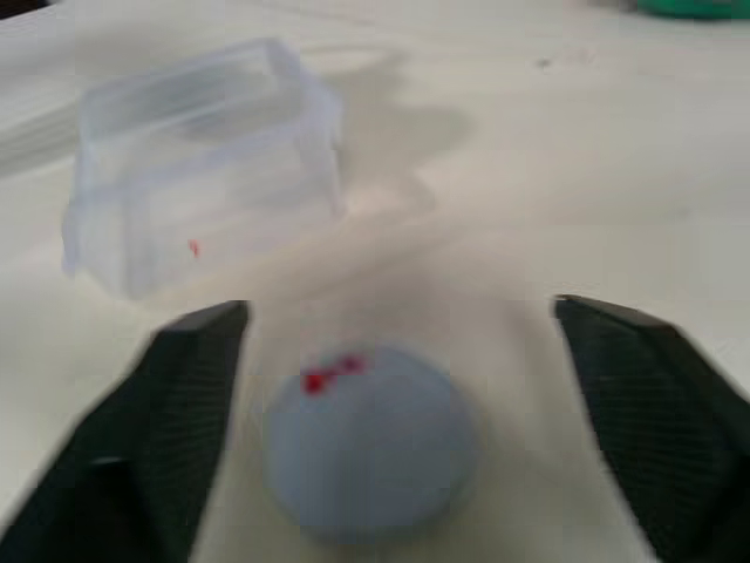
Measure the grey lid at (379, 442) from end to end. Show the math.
True size ≈ 4.6 cm
Edges: (263, 469), (472, 421)
Size in the image = √((472 − 263)² + (469 − 421)²) = 214 px
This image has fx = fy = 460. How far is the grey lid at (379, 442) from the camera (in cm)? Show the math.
Depth = focal length × true size / size in the image = 460 × 4.6 / 214 = 9.9 cm
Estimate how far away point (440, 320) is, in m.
0.127
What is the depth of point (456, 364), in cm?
11.5
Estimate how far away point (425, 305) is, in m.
0.132
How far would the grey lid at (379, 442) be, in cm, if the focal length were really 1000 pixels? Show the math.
Depth = focal length × true size / size in the image = 1000 × 4.6 / 214 = 21.5 cm
